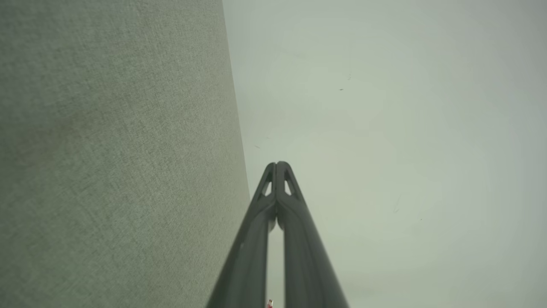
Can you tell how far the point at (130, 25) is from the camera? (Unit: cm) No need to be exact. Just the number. 16
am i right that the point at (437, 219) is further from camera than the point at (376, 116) yes
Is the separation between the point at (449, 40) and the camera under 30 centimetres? no
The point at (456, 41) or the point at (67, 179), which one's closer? point at (67, 179)
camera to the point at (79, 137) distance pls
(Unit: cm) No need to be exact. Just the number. 12
